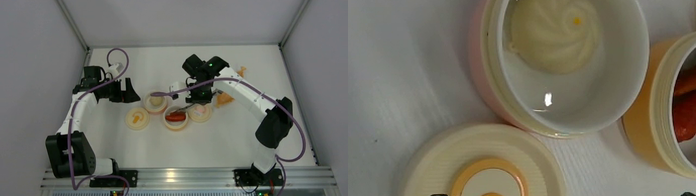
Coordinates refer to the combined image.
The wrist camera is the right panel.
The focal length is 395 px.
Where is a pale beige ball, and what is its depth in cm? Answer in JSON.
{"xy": [553, 13], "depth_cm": 23.5}
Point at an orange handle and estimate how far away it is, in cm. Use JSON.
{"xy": [502, 164], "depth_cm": 26.4}
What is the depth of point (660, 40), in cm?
33.7
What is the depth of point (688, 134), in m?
0.304
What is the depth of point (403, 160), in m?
0.250
